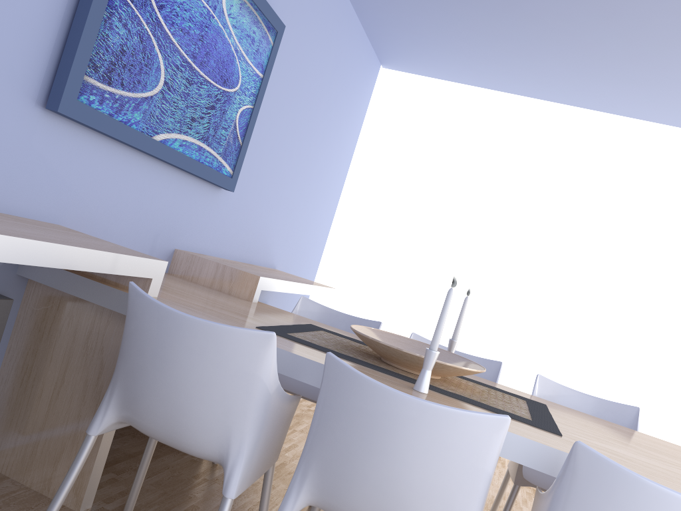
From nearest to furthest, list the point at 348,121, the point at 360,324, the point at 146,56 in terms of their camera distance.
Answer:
the point at 146,56 → the point at 360,324 → the point at 348,121

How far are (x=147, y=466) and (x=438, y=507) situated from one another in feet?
3.41

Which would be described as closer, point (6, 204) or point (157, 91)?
point (6, 204)

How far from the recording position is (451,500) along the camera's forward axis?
1.30m

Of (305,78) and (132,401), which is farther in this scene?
(305,78)

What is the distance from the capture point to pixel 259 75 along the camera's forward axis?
2.95 metres

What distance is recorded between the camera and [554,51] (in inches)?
148

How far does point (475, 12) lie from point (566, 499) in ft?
10.1

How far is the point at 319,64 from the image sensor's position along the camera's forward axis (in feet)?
12.3

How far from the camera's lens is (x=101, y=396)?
6.22ft

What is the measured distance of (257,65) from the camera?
9.53ft

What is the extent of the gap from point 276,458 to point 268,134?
209 cm

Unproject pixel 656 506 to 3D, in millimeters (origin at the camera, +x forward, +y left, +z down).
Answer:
(1142, -613, 485)

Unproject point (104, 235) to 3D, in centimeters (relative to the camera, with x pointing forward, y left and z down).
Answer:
(231, 92, -8)

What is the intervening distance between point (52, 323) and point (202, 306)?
0.49 meters

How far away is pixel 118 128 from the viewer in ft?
6.93

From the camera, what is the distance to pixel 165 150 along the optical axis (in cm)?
241

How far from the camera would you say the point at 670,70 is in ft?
11.6

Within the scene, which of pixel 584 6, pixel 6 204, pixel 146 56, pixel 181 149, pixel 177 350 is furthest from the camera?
pixel 584 6

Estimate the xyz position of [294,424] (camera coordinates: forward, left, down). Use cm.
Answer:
(354, 28, 102)

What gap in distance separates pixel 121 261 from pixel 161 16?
1.00m

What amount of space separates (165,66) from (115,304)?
973 mm

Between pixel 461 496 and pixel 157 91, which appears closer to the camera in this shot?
pixel 461 496
